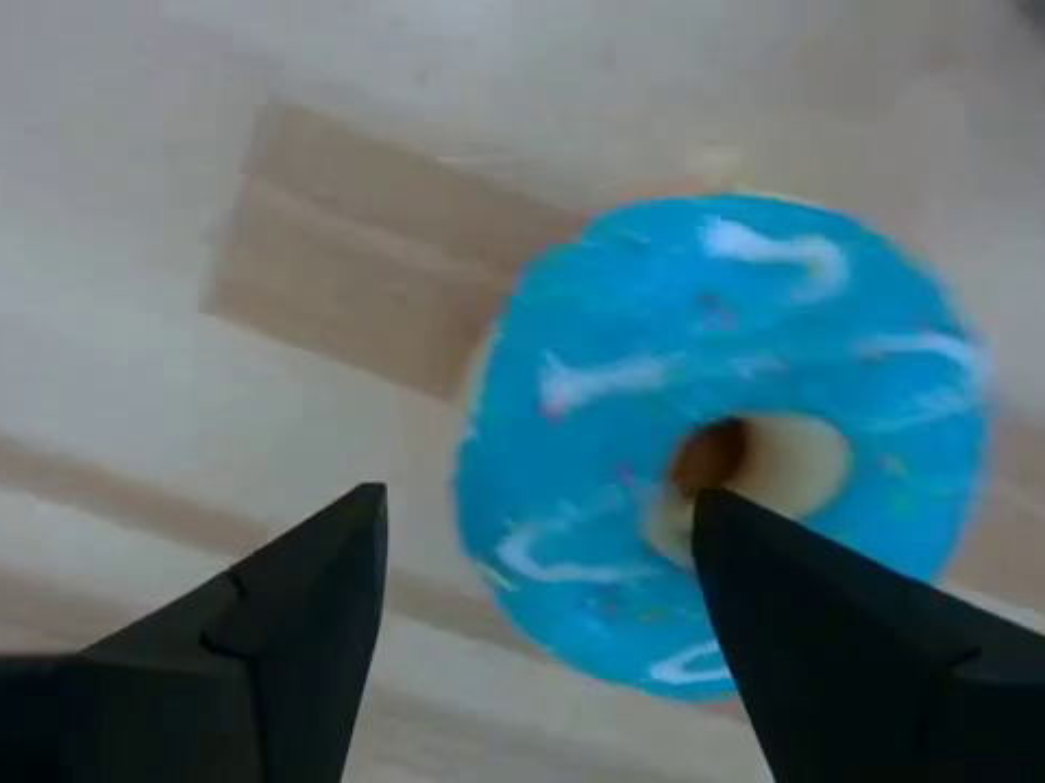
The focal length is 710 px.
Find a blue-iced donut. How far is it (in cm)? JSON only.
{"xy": [726, 305], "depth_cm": 9.4}
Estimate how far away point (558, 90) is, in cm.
11.4
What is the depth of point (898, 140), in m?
0.12
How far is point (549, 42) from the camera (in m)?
0.11
